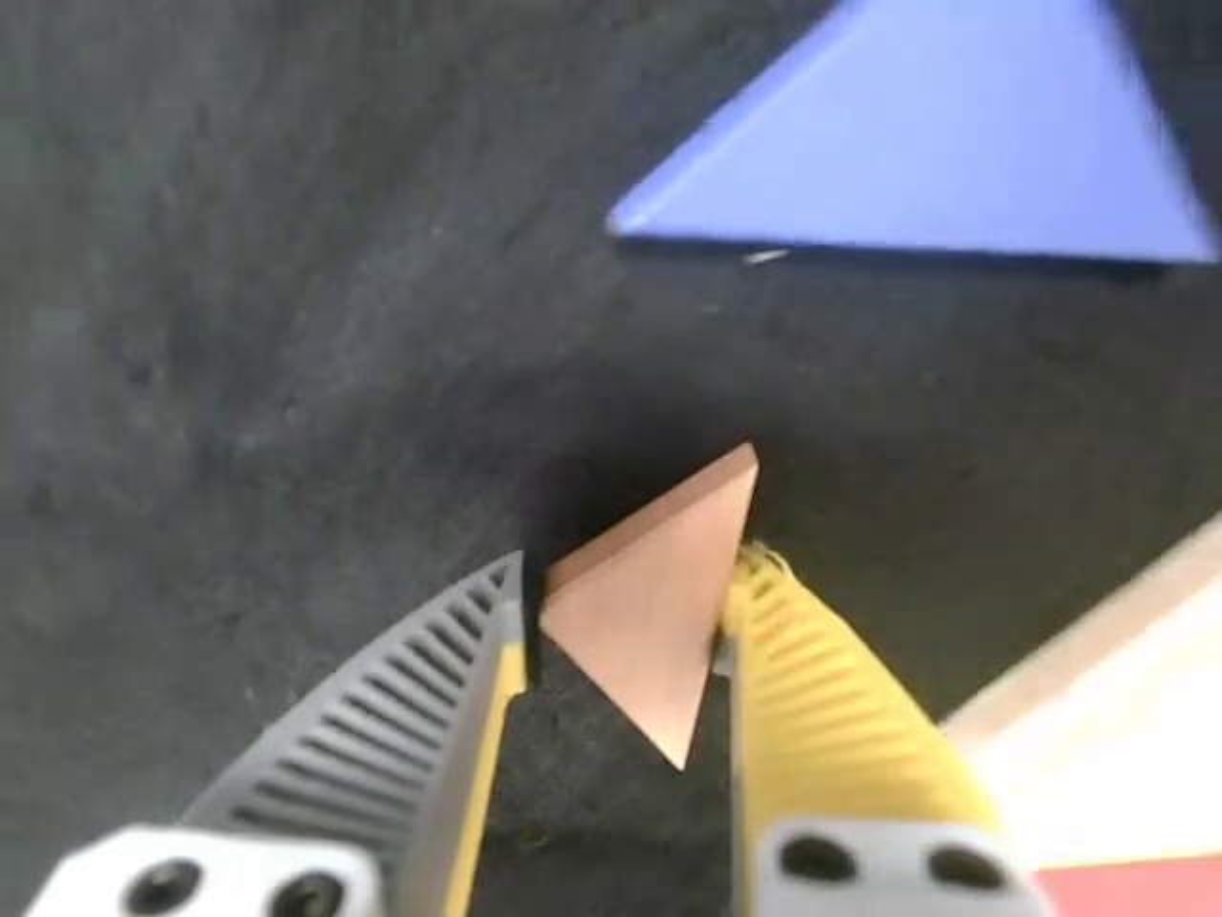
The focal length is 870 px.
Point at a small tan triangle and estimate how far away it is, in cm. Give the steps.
Pixel: (659, 631)
Opposite edges: (553, 565), (720, 607)
Span in pixels = √((720 − 553)² + (607 − 565)²) = 172 px
Physical span ≈ 2.3 cm
Depth = focal length × physical span / span in pixels = 870 × 2.3 / 172 = 11.6 cm
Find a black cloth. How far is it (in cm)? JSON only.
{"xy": [230, 289], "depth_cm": 10.6}
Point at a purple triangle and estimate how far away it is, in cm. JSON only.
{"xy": [936, 136], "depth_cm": 9.2}
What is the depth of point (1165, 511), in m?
0.120
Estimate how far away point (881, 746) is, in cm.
8.9
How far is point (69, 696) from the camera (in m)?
0.140
